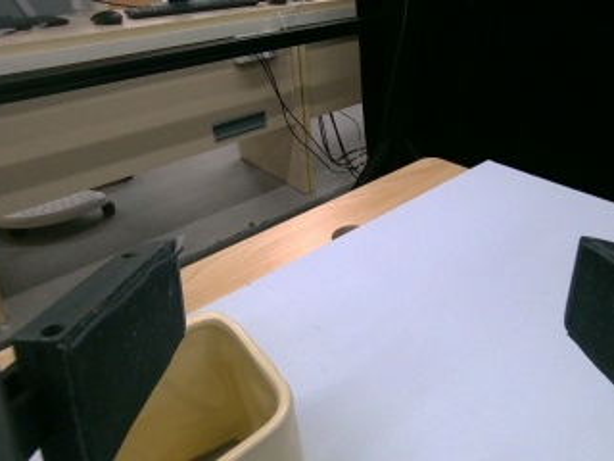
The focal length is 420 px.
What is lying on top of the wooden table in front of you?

A large white sheet

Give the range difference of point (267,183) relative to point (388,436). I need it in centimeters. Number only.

167

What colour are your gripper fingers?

Black

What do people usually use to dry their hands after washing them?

A towel

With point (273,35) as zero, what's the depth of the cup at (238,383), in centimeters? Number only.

-85

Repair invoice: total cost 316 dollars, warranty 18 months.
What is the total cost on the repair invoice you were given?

316 dollars

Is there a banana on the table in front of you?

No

